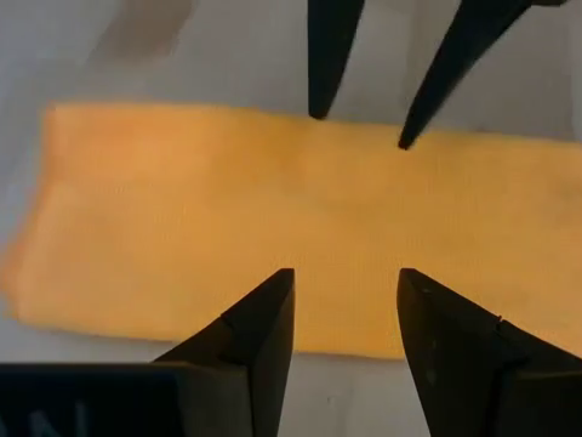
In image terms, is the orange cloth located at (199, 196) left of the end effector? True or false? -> True.
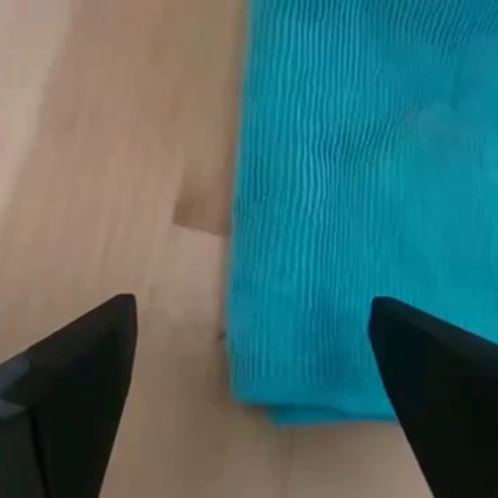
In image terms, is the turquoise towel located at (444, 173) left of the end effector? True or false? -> False.
